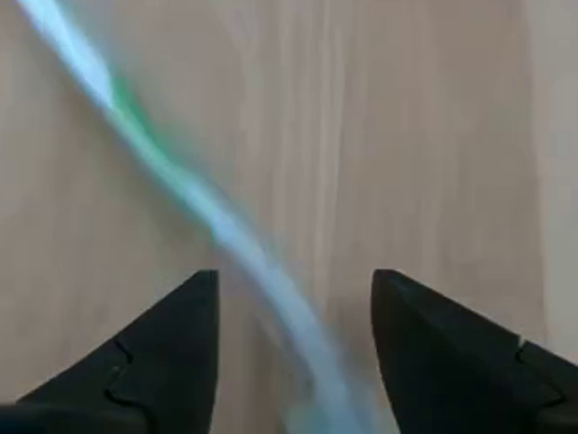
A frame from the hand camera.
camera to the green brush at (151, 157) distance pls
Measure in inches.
about 5.0 inches

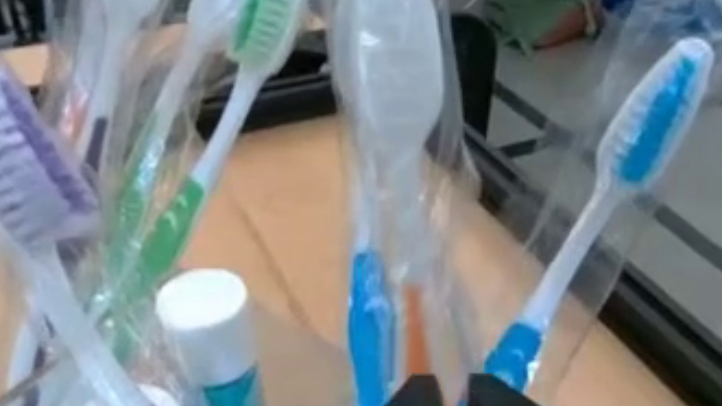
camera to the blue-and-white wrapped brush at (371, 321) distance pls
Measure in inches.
about 6.3 inches

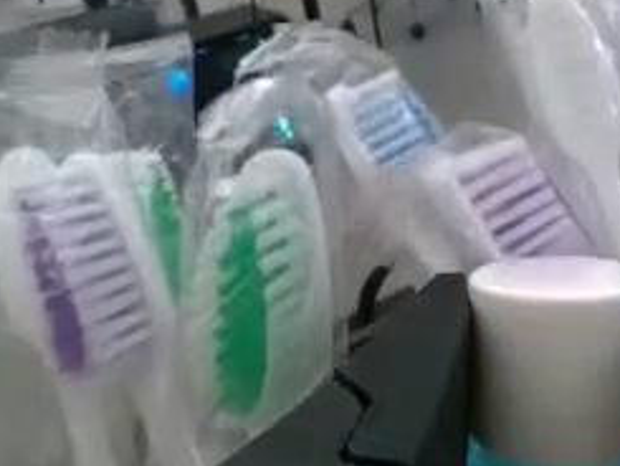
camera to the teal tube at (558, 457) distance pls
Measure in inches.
about 3.6 inches

